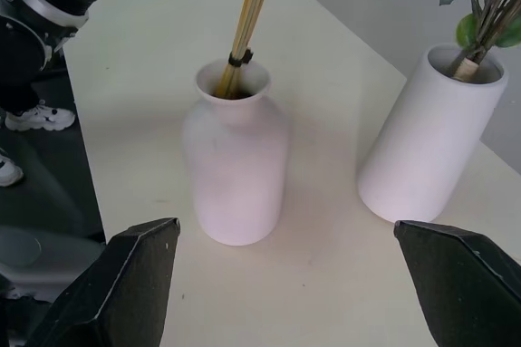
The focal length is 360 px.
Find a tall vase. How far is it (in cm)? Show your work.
Pixel: (430, 140)
Opposite edges: (390, 112), (470, 154)
Size in pixels = sqrt((470 - 390)^2 + (154 - 112)^2) = 90 px
Physical size: about 6.6 cm
Depth = focal length * physical size / size in pixels = 360 * 6.6 / 90 = 26.4 cm
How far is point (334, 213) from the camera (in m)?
0.328
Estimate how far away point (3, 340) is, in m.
0.369
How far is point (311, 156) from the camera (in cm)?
37.1
